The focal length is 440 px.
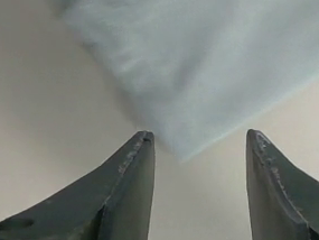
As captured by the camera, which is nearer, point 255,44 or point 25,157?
point 255,44

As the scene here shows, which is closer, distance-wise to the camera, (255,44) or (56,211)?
(56,211)

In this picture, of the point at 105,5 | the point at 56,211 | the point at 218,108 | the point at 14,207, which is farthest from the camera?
the point at 14,207

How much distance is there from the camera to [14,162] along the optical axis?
27.0 cm

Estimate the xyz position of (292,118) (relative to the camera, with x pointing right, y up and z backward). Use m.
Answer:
(0.079, 0.001, -0.254)

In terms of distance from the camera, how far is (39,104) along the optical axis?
0.25 metres

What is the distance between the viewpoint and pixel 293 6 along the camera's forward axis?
22.3cm

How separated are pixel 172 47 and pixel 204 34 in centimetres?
1.8

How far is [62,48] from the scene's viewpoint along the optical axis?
23.7 centimetres

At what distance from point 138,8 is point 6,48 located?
0.07 metres

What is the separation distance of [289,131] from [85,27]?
13.2 centimetres

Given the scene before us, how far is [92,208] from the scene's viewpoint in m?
0.09

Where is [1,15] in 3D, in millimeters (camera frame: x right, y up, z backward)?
(-81, 54, -229)

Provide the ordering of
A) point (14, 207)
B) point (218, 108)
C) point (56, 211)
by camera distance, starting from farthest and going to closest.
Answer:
point (14, 207) > point (218, 108) > point (56, 211)

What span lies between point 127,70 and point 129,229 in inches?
5.83

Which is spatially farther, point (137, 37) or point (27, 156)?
point (27, 156)

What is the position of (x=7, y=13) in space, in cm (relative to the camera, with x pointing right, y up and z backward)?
(-7.8, 5.5, -22.9)

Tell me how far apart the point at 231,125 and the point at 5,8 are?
13.9 centimetres

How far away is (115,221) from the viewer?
3.45 inches

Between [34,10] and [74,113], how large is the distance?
62 mm

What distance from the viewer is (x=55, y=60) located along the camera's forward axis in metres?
0.24

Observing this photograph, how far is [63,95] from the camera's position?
250mm

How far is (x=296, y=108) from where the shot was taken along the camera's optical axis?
25.1cm
